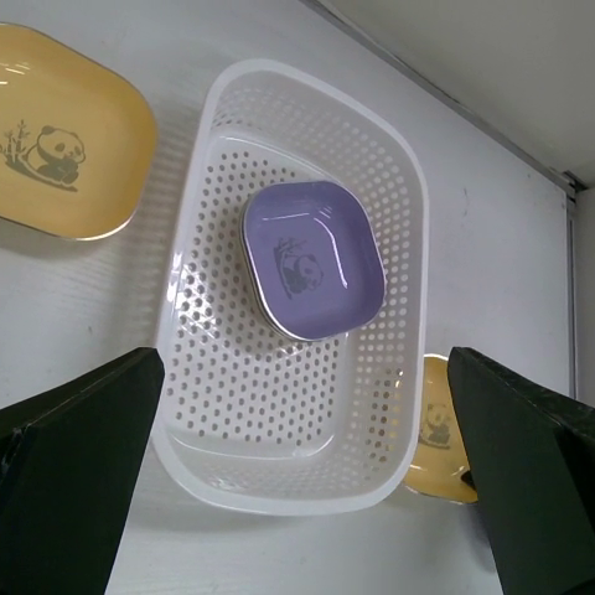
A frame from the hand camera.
**Question:** Is the robot hand farther right than the white perforated plastic bin at pixel column 273, row 424?
A. Yes
B. No
**Answer:** A. Yes

**Question:** Is the yellow plate at pixel column 39, row 139 located left or right of the gripper in the camera view?
A. right
B. left
**Answer:** B. left

**Question:** The lavender plate at pixel column 316, row 269 stays put; if you carried the yellow plate at pixel column 39, row 139 there, would you move it right or left across the image?
A. left
B. right
**Answer:** B. right

**Question:** If the gripper were moved 610 millimetres forward, would its fingertips pass beyond the yellow plate at pixel column 39, row 139?
A. No
B. Yes
**Answer:** B. Yes

